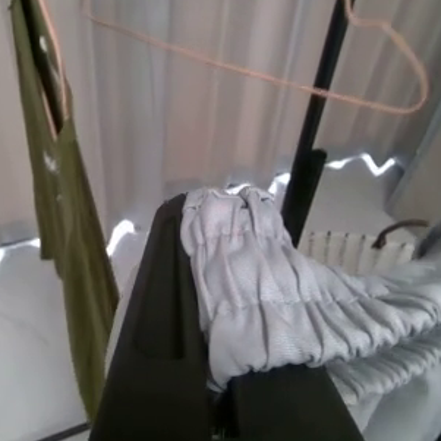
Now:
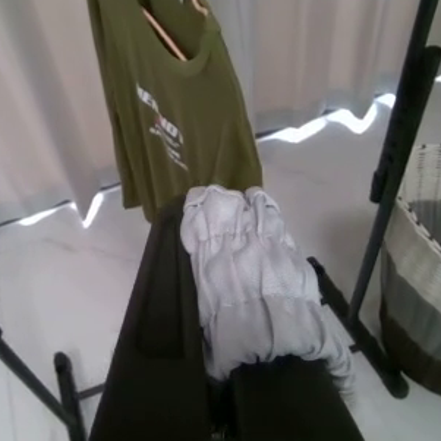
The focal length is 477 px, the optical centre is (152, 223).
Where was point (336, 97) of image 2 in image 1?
[240, 173]
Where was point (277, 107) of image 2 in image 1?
[186, 178]
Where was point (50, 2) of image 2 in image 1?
out of view
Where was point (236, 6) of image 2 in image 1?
[150, 81]
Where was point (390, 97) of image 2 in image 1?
[288, 177]
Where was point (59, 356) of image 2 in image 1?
out of view
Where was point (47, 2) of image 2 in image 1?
out of view
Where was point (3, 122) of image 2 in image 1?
out of view
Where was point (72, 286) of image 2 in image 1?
out of view
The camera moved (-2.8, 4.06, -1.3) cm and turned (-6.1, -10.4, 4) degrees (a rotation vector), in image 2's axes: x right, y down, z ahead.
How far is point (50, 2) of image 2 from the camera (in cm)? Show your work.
Match in image 1: out of view, so can't triangulate
Depth ≈ 114.4 cm
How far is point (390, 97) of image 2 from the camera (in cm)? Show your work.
Match in image 1: (288, 177)
Lens distortion: small
Without the rotation = (288, 177) rotated by (6.1, 10.4, -4) degrees = (386, 106)
Shift in y = 106 - 97 = 9 px, too small to triangulate
Depth ≈ 167.1 cm
